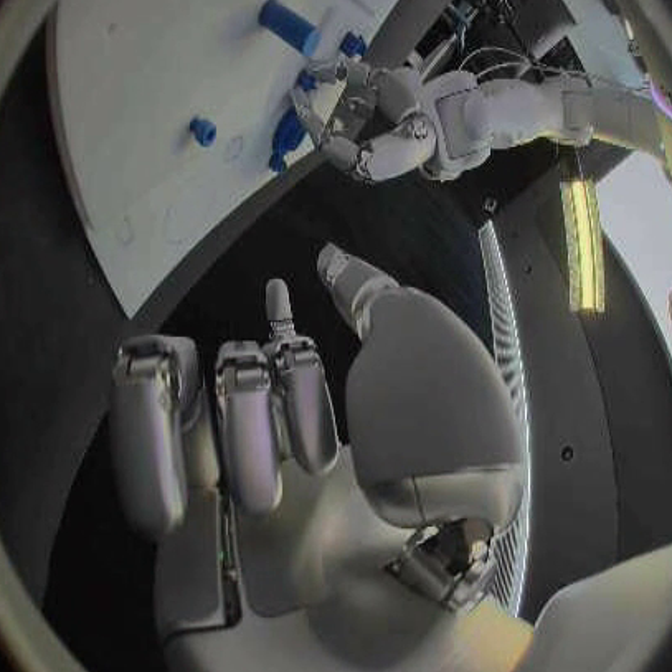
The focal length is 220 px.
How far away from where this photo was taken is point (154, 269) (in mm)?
166

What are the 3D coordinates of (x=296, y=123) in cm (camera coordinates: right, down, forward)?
(-5.0, -20.6, 21.8)

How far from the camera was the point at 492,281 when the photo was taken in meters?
2.137

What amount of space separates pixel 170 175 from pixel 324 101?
268 millimetres

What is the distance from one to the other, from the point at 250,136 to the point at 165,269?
0.139 m

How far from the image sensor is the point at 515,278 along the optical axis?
1937 millimetres

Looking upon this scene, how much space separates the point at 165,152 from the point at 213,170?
0.072 m

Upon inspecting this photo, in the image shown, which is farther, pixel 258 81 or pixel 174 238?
pixel 174 238

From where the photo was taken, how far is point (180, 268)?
23.9 cm

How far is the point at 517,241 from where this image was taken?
2006 millimetres

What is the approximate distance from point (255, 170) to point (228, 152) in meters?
0.081

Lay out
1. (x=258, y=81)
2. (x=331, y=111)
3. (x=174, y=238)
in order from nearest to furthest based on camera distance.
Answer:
(x=258, y=81)
(x=174, y=238)
(x=331, y=111)

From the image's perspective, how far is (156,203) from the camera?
0.120 meters

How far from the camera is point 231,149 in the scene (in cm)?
16.6

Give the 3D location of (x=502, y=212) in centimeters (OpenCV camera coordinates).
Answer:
(225.1, -131.5, 228.8)

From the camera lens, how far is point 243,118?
147mm
